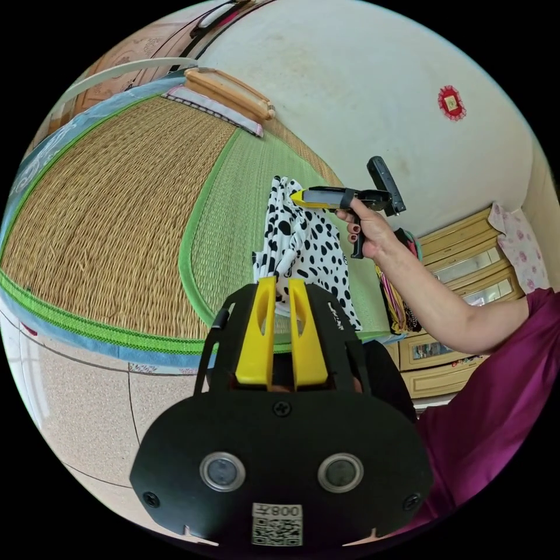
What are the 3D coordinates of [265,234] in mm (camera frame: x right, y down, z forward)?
(-39, -120, 386)

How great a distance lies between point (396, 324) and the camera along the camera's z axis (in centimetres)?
100.5

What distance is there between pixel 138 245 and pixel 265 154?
24.76 inches

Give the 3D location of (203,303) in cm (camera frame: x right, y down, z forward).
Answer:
(-12.2, 3.1, 23.8)

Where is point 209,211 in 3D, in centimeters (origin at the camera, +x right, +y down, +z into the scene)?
(-15.1, -15.2, 30.5)

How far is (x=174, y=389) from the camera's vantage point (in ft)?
2.303

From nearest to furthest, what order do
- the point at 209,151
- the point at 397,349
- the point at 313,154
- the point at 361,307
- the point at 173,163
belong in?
the point at 173,163
the point at 209,151
the point at 361,307
the point at 313,154
the point at 397,349

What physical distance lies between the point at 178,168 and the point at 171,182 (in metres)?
0.056

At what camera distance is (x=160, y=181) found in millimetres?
238

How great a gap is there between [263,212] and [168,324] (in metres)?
0.363

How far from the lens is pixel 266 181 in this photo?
498mm

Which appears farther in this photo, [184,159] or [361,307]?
[361,307]

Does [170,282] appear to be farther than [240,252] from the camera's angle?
No

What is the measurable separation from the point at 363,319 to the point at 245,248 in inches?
23.94

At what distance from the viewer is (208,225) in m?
0.295

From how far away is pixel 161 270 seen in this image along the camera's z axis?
8.38 inches

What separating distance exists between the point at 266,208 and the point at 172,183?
0.262 metres

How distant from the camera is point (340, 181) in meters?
1.362

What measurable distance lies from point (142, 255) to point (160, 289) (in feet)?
0.203

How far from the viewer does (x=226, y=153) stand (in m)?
0.395

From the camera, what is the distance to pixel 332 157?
1.158 m

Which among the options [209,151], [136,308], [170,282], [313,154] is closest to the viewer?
[136,308]

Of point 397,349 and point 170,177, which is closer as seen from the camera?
point 170,177
